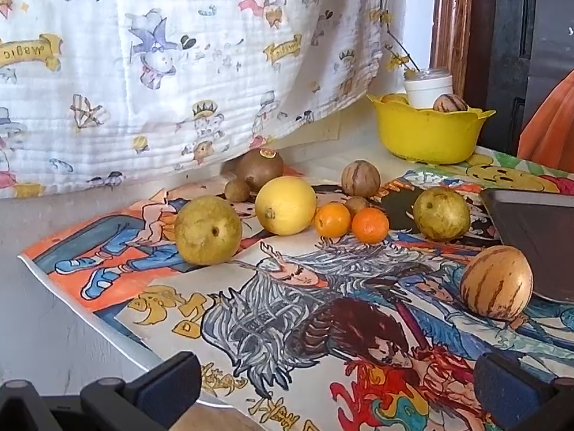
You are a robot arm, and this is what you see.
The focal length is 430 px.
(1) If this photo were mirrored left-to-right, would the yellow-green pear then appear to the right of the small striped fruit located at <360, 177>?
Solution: yes
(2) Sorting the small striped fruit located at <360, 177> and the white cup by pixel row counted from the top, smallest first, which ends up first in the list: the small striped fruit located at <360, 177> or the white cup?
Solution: the white cup
